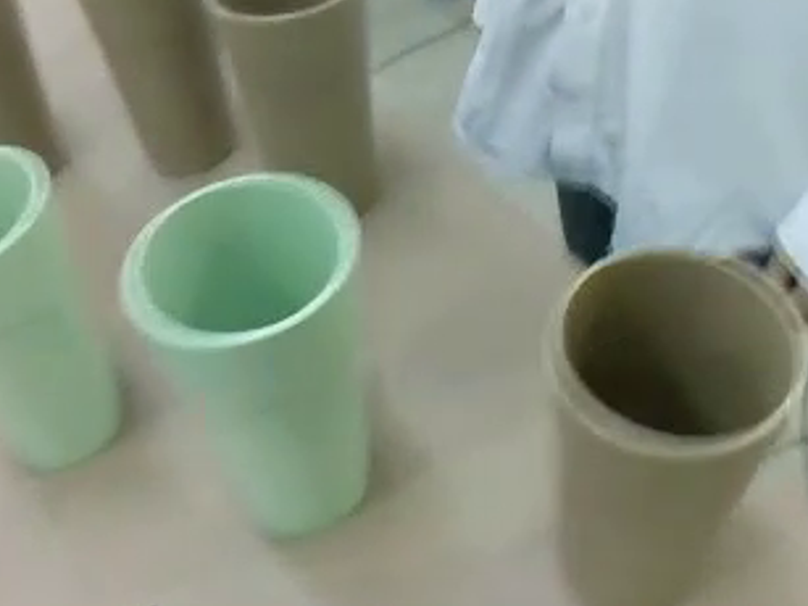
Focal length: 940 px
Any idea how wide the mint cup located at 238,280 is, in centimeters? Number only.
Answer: 8.0
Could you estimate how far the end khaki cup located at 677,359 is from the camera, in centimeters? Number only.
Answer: 35.3
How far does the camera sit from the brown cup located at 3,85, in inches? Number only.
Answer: 23.5
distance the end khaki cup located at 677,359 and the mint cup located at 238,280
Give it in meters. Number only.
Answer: 0.192
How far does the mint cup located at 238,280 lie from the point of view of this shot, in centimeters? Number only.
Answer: 41.8
